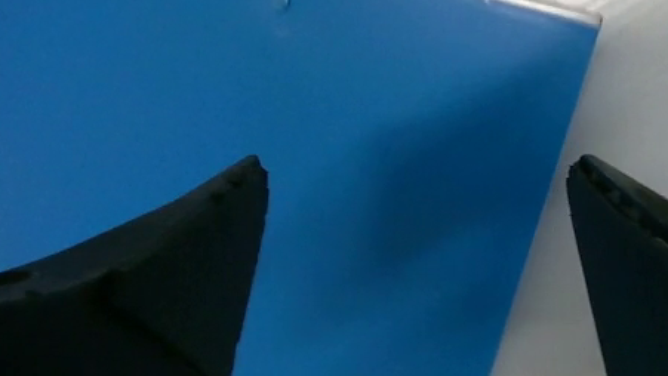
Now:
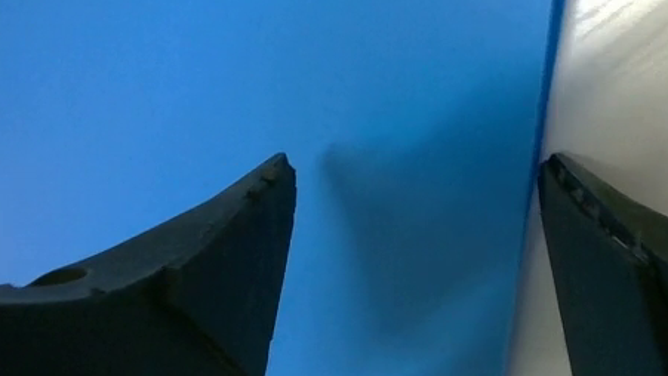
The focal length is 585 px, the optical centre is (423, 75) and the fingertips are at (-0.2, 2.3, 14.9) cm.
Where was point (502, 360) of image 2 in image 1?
[500, 327]
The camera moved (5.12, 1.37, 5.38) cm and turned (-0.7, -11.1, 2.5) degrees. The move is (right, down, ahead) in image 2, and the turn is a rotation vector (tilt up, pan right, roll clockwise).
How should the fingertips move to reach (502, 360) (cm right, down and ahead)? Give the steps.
In image 1: (500, 327)
Lens distortion: small
Without the rotation = (500, 327) rotated by (0.7, 11.1, -2.5) degrees = (631, 324)
Shift in x = 631 - 502 = 129 px
Pixels from centre = 631 - 423 = 208 px
Depth = (focal length × move right - pixels from centre × move ahead) / shift = (585 × 5.12 - 208 × 5.38) / 129 = (2995.2 - 1119.04) / 129 = 1876.16 / 129 = 14.5 cm
Right of the camera = (x - centre x) × depth / focal length = (502 - 423) × 14.5 / 585 = 2.0 cm
Down from the camera = (y - centre y) × depth / focal length = (360 - 75) × 14.5 / 585 = 7.1 cm
Offset = (right, down, depth) - fingertips = (2.0, 7.1, 14.5) - (-0.2, 2.3, 14.9) = (2.2, 4.8, -0.4) cm
Between the fingers? no
